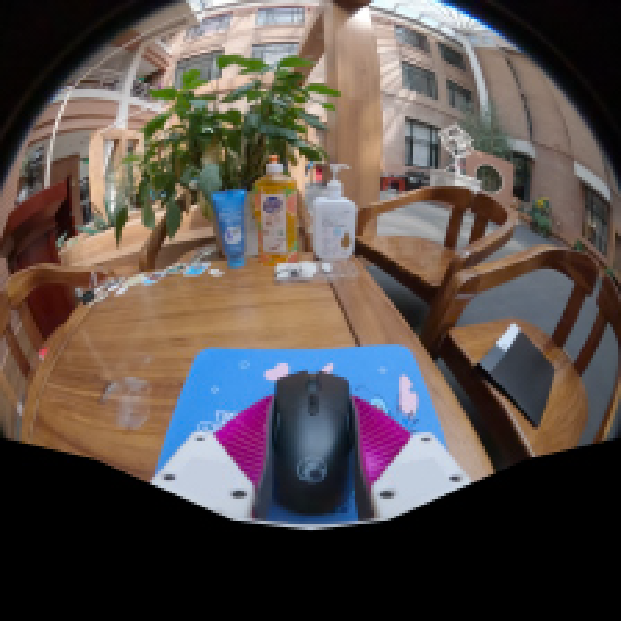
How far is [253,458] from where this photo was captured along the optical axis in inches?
3.40

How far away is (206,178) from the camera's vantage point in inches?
23.80

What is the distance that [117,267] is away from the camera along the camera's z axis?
4.409 feet

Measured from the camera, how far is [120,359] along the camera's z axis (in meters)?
0.256

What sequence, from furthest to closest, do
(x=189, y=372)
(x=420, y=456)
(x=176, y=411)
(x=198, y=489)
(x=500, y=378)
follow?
(x=500, y=378) → (x=189, y=372) → (x=176, y=411) → (x=420, y=456) → (x=198, y=489)

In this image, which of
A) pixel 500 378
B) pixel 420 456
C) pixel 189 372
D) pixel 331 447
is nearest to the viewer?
pixel 420 456

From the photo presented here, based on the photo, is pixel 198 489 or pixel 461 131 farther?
pixel 461 131

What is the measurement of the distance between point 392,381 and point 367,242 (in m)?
0.950

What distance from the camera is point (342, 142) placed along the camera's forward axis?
48.55 inches

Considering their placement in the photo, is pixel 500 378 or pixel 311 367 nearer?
pixel 311 367

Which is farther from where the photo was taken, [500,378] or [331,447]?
[500,378]

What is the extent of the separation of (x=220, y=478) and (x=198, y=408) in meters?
0.163

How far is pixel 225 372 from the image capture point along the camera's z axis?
0.825 ft

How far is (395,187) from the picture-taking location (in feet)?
18.382

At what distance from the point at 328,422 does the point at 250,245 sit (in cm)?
46.8

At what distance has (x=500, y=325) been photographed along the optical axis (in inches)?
22.22

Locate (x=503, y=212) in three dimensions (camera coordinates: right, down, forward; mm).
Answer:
(881, -447, 766)

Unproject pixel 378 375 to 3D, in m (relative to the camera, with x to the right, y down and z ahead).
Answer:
(0.072, 0.070, 0.246)

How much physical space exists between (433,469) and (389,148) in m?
7.243

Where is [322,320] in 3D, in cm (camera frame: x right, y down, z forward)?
(1.7, 1.4, 33.5)

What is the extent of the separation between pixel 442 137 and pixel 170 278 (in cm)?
652.3

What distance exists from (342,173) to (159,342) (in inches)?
57.28

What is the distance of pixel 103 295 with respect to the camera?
0.403 meters
